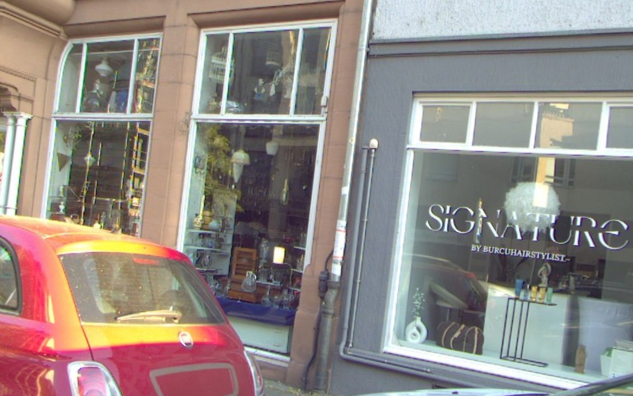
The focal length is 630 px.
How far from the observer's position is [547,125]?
5877mm

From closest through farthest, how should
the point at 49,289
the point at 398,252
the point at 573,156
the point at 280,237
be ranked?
1. the point at 49,289
2. the point at 573,156
3. the point at 398,252
4. the point at 280,237

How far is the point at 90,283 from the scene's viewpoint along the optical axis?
9.64ft

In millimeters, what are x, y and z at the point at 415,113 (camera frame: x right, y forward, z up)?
(999, 6495, 808)

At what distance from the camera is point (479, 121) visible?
244 inches

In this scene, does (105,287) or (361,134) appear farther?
(361,134)

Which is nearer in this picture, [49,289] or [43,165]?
[49,289]

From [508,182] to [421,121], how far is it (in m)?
4.98

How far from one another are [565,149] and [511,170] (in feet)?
12.5

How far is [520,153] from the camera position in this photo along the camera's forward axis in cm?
594

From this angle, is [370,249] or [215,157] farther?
[215,157]

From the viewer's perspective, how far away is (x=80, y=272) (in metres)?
2.97

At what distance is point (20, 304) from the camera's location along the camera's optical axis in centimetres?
449

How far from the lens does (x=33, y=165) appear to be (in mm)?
8899

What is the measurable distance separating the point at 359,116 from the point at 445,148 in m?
0.97

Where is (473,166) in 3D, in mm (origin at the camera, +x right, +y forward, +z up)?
(2265, 9219, 426)

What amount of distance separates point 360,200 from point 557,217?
73.7 inches

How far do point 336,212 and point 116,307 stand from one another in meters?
3.59

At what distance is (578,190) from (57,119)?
8235mm

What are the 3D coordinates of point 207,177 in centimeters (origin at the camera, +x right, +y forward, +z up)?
(-145, 838, 25)

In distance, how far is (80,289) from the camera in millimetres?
2884

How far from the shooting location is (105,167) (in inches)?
597

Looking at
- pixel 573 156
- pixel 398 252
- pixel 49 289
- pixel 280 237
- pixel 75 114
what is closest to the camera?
pixel 49 289
